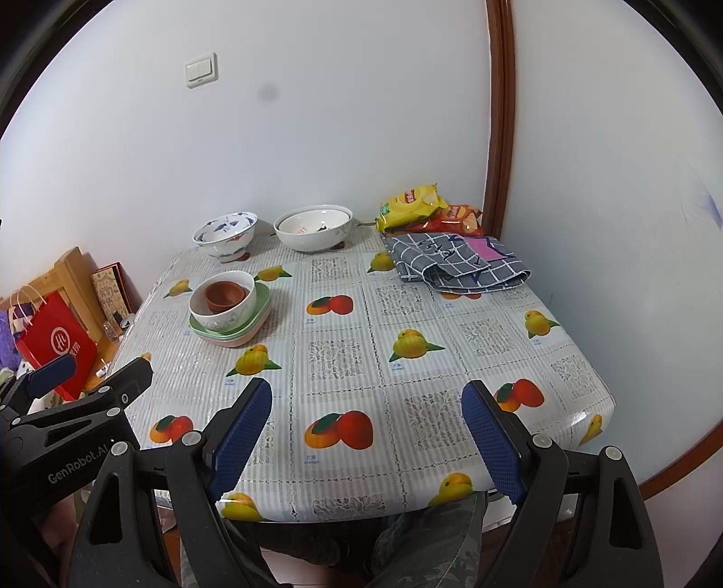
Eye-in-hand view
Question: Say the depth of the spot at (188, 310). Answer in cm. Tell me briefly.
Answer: Depth: 49.6 centimeters.

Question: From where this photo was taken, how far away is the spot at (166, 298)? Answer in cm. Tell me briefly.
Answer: Close to 53.2 centimeters.

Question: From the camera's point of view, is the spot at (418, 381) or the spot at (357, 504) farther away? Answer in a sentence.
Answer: It's the spot at (418, 381).

